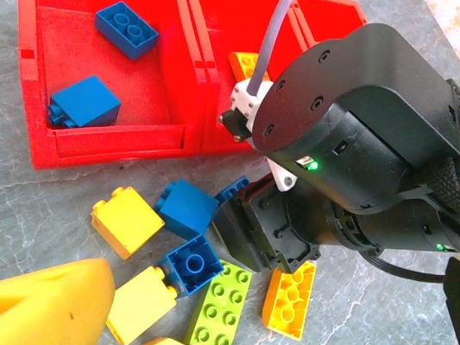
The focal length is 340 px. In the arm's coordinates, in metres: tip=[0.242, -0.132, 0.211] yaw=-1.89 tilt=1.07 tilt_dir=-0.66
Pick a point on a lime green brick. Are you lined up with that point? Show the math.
Lime green brick: at (216, 308)
Where the gripper would land if lowered straight down: (146, 315)
Offset right in the image ≈ 0.051 m
Offset up in the image ≈ 0.007 m
Image right, in the arm's axes = (cos(yaw), sin(yaw)) = (cos(-1.89), sin(-1.89)) = (-0.314, -0.949)
Image up, in the arm's axes = (-sin(yaw), cos(yaw)) = (0.949, -0.314)
Move = offset right * image right + offset up * image up = 0.051 * (-0.314, -0.949) + 0.007 * (0.949, -0.314) = (-0.009, -0.051) m
Goal = tip + move = (0.242, -0.132) + (-0.009, -0.051) = (0.233, -0.183) m
Distance to move = sqrt((-0.009)^2 + (-0.051)^2) = 0.052 m
Lined up (within 0.02 m)? 0.052 >= 0.02, so no
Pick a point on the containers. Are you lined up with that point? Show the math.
Containers: at (112, 148)
Where the gripper would land if lowered straight down: (146, 315)
Offset right in the image ≈ -0.045 m
Offset up in the image ≈ 0.111 m
Image right, in the arm's axes = (cos(yaw), sin(yaw)) = (cos(-1.89), sin(-1.89)) = (-0.314, -0.949)
Image up, in the arm's axes = (-sin(yaw), cos(yaw)) = (0.949, -0.314)
Move = offset right * image right + offset up * image up = -0.045 * (-0.314, -0.949) + 0.111 * (0.949, -0.314) = (0.119, 0.008) m
Goal = tip + move = (0.242, -0.132) + (0.119, 0.008) = (0.361, -0.124) m
Distance to move = sqrt(0.119^2 + 0.008^2) = 0.119 m
Lined up (within 0.02 m)? 0.119 >= 0.02, so no
